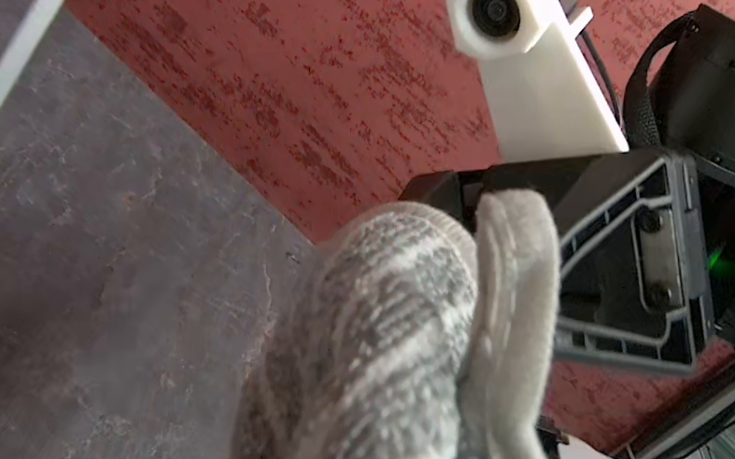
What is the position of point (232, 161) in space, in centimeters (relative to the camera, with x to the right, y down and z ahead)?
(-15.3, -7.7, 72.7)

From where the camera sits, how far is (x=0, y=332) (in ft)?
1.264

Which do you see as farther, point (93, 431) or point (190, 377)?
point (190, 377)

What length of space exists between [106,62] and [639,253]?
0.556 meters

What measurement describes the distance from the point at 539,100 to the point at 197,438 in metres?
0.315

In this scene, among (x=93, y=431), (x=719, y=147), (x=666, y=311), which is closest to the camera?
(x=666, y=311)

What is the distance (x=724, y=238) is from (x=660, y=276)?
11.9 cm

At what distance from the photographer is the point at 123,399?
0.414 metres

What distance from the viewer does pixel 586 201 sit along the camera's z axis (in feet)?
0.603

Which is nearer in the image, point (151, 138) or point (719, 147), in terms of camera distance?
point (719, 147)

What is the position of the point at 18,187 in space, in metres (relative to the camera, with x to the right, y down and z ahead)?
(-0.242, -0.031, 0.453)

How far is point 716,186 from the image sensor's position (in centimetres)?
27.7

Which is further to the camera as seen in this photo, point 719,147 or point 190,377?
point 190,377

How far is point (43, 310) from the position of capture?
16.21 inches

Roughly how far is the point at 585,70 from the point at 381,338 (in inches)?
6.36

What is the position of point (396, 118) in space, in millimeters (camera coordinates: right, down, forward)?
(32, -114, 658)

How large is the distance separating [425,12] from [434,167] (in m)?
0.154

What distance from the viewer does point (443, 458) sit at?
0.265 ft

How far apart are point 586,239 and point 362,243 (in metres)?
0.095

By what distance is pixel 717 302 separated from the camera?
0.935 ft

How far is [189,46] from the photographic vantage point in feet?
2.238

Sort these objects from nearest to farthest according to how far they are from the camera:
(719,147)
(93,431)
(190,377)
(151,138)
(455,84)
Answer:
(719,147)
(93,431)
(190,377)
(151,138)
(455,84)

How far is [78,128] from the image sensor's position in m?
0.530
